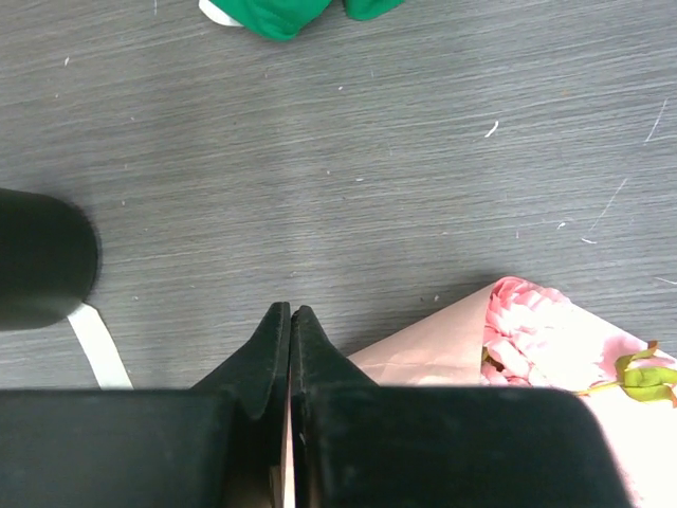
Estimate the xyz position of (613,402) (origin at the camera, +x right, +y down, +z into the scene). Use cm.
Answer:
(16.0, 8.7, 28.0)

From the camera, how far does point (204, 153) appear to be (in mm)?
317

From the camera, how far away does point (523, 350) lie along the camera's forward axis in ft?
0.781

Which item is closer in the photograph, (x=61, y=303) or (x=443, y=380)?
(x=443, y=380)

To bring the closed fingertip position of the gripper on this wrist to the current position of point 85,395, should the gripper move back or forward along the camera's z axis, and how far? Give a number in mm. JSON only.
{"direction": "back", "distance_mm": 116}

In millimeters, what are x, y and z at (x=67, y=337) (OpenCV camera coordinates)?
(-201, 62, 320)

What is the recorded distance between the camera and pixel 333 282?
302mm

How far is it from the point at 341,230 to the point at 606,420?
0.194 m

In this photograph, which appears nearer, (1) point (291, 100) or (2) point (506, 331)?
(2) point (506, 331)

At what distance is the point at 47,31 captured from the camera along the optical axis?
33.7cm

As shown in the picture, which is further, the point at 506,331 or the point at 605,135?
the point at 605,135

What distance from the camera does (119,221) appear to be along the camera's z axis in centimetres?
32.1

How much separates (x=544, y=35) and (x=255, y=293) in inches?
9.68

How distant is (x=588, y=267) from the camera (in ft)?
0.938

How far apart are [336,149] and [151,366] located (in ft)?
0.651

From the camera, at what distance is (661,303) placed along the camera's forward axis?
11.05 inches

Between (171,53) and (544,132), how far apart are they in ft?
0.850

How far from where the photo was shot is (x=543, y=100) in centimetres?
29.4

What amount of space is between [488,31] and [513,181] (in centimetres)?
9.8

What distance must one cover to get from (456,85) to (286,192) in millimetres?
129

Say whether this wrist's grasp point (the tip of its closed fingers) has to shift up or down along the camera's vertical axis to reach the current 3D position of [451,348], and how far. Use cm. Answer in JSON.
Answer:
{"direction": "down", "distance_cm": 2.6}

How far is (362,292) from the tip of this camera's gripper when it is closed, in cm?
15.5

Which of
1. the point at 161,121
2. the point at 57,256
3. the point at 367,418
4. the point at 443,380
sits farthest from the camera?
the point at 161,121

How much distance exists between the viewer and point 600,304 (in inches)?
11.19

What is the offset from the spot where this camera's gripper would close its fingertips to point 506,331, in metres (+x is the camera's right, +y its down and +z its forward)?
(0.101, 0.020, 0.092)

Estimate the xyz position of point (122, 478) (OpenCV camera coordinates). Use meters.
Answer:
(-0.014, 0.015, 0.029)

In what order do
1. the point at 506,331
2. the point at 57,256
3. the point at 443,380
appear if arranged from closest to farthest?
the point at 443,380 → the point at 506,331 → the point at 57,256
